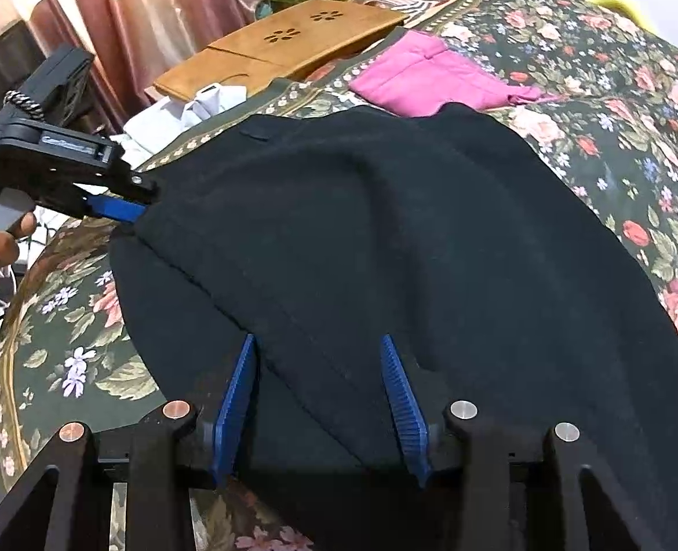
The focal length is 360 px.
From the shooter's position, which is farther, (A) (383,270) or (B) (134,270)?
(B) (134,270)

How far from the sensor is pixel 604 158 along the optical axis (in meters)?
0.237

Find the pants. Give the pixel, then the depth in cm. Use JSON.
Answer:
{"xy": [411, 248], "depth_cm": 14.0}

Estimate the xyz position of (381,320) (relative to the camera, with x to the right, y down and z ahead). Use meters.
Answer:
(0.015, 0.016, 0.128)

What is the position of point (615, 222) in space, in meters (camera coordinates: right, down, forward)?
(0.220, -0.038, 0.216)

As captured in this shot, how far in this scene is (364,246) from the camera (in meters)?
0.149

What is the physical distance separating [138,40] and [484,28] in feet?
4.623

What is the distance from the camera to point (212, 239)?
15.4cm

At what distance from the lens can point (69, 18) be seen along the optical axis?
0.876 m

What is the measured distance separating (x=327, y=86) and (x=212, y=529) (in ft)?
1.609

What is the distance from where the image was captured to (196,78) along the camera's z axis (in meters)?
0.589

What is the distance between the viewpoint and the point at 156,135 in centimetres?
64.5

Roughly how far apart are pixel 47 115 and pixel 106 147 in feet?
0.218

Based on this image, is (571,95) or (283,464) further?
(571,95)

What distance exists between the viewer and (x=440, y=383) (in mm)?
89

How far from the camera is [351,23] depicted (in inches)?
24.94

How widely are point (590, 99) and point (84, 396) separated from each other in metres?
0.504

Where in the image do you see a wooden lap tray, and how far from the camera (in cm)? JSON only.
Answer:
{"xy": [284, 40], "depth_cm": 61.8}

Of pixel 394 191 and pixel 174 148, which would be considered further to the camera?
pixel 174 148
